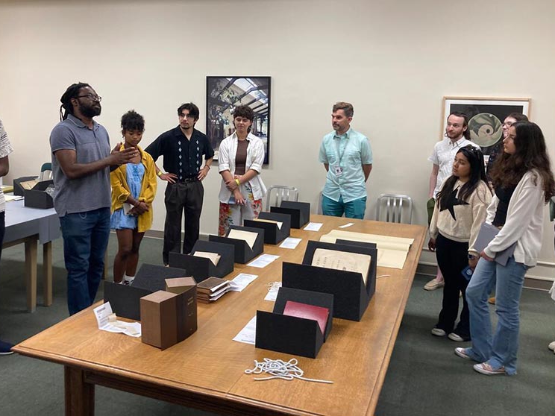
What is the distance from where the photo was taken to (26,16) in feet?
20.9

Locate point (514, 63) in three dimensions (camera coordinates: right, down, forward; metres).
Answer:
(2.16, -1.32, 4.71)

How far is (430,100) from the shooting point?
4.99 m

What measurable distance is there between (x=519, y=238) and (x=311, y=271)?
4.19 feet

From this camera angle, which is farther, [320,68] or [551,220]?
[320,68]

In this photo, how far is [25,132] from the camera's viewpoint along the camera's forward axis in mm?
6629

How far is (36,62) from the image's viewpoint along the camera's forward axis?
6.43m

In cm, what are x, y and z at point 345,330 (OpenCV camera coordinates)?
(27, 48, 202)

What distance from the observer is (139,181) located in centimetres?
404

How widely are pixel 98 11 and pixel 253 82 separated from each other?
2.15 metres

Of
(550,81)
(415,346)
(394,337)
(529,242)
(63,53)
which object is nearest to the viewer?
(394,337)

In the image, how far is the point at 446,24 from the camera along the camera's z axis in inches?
190

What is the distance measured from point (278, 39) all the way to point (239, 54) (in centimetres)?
48

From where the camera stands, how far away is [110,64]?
609 centimetres

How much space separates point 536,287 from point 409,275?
112 inches

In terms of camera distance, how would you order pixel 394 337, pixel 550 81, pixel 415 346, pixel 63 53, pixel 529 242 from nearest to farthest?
pixel 394 337
pixel 529 242
pixel 415 346
pixel 550 81
pixel 63 53

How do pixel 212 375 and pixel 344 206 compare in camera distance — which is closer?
pixel 212 375

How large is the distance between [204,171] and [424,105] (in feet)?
7.35

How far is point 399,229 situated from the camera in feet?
12.6

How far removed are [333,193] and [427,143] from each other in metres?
1.06

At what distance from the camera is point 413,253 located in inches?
125

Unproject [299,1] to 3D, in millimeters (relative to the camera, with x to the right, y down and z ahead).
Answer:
(225, -2119, 5260)

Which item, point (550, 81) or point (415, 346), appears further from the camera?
point (550, 81)
